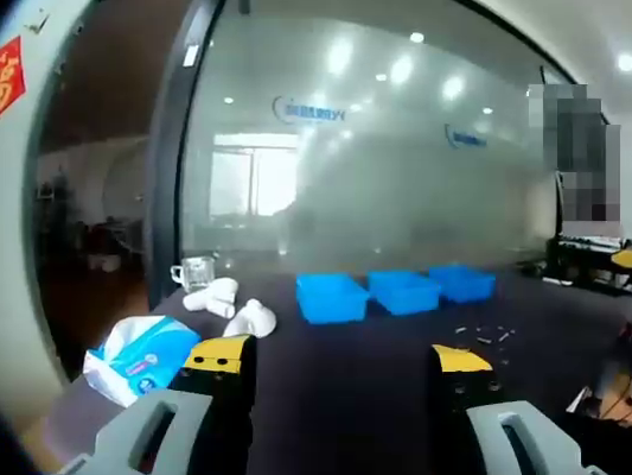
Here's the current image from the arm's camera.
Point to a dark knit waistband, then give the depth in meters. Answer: Not in this picture
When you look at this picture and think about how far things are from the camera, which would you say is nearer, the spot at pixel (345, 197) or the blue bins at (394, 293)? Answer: The blue bins at (394, 293)
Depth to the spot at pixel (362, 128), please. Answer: Approx. 0.761m
